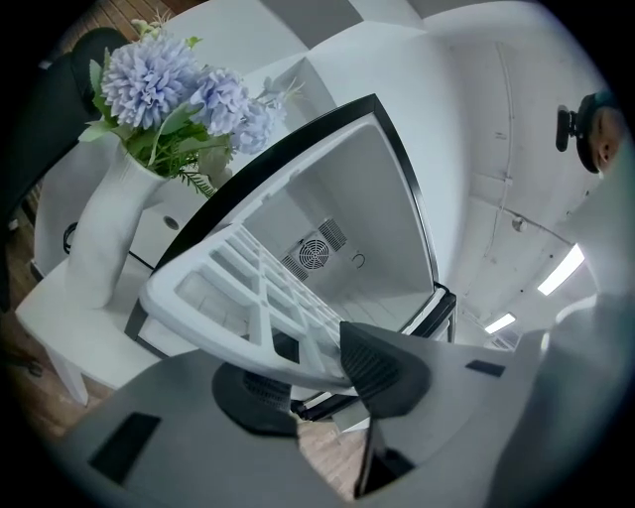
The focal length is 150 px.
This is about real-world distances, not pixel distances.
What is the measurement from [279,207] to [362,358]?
318mm

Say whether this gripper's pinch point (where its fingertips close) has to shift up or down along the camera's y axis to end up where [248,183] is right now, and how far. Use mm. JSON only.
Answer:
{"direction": "up", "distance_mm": 112}

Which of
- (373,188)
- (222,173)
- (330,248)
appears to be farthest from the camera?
(330,248)

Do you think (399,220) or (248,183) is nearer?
(248,183)

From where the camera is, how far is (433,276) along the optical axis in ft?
0.87

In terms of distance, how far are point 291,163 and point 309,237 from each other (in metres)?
0.25

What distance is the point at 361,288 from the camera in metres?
0.43

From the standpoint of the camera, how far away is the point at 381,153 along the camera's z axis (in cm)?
15.8

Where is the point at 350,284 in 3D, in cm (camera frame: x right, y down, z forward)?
(10.3, 10.4, 46.1)

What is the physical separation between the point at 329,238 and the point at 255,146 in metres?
0.31

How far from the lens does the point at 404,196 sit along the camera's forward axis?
18.3 cm

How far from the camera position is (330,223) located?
0.38m

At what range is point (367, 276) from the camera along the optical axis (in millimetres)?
444

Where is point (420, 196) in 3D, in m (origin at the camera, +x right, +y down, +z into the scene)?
(0.146, -0.078, 0.183)

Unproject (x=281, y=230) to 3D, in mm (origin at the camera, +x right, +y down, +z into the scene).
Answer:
(-86, -48, 342)

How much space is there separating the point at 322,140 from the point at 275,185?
63 millimetres

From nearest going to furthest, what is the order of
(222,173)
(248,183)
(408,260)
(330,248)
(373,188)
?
(248,183), (222,173), (373,188), (408,260), (330,248)

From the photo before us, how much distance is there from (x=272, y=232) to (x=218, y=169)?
0.20 metres

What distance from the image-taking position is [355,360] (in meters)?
0.08

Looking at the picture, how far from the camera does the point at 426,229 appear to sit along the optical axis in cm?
20.7

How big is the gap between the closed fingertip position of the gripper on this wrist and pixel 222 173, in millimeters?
195

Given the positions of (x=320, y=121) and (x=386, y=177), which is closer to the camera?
(x=320, y=121)

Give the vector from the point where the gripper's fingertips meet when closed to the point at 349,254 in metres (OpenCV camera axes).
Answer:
(0.083, -0.044, 0.315)

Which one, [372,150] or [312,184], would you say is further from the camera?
[312,184]

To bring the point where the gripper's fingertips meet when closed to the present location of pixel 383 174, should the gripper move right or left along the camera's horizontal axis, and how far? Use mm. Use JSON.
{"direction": "right", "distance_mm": 81}

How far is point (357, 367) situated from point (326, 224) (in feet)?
1.07

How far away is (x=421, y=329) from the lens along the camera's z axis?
26.6 centimetres
